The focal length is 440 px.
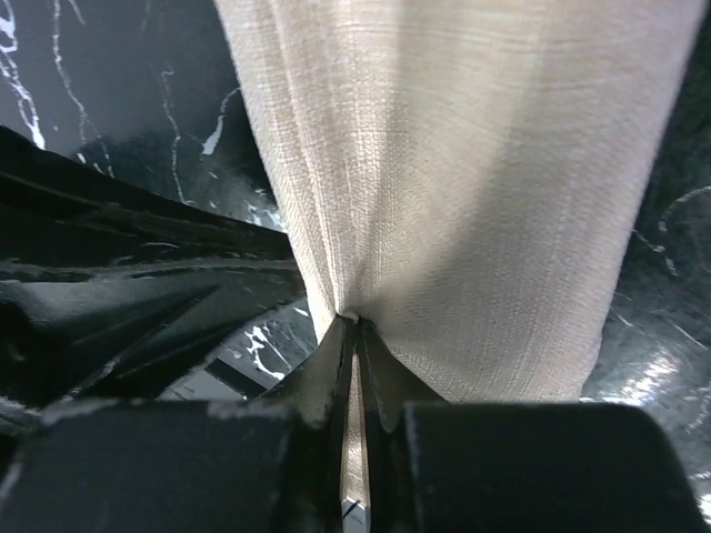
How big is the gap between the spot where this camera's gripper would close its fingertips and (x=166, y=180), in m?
0.093

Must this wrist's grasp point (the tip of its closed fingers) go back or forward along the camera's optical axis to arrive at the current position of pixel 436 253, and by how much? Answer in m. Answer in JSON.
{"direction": "back", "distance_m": 0.039}

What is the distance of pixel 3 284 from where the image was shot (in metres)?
0.084

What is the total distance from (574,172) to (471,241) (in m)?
0.028

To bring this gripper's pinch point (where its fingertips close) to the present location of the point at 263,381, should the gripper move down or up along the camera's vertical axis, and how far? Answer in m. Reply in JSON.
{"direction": "down", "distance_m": 0.040}

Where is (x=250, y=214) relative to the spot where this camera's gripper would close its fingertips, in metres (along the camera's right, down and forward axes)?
(-0.037, -0.039, 0.004)

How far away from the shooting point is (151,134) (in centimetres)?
15.5

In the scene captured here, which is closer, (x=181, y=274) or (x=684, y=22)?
(x=684, y=22)

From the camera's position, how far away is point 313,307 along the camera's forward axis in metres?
0.140

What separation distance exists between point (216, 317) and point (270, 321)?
66 millimetres

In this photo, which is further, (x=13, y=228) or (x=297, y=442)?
(x=13, y=228)

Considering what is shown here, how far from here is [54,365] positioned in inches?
4.14

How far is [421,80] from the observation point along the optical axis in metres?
0.090

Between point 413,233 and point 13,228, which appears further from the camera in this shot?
point 413,233

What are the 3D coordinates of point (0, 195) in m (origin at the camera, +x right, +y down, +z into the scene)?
(-0.077, -0.016, 0.092)

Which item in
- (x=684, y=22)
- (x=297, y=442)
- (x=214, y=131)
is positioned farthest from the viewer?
(x=214, y=131)

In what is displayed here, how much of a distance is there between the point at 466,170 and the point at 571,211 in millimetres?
23

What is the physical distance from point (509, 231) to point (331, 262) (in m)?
0.051

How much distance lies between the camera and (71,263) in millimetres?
86

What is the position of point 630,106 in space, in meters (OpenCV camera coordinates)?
(0.046, -0.028, 0.073)

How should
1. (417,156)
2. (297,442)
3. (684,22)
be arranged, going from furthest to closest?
(417,156)
(684,22)
(297,442)

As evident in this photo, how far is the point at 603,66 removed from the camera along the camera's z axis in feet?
0.235

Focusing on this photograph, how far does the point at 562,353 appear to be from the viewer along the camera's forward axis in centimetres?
11.0

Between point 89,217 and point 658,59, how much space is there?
117 mm

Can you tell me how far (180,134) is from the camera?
0.147m

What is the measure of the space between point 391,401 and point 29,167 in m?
0.094

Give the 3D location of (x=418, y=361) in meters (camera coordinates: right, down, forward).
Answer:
(0.018, 0.028, 0.133)
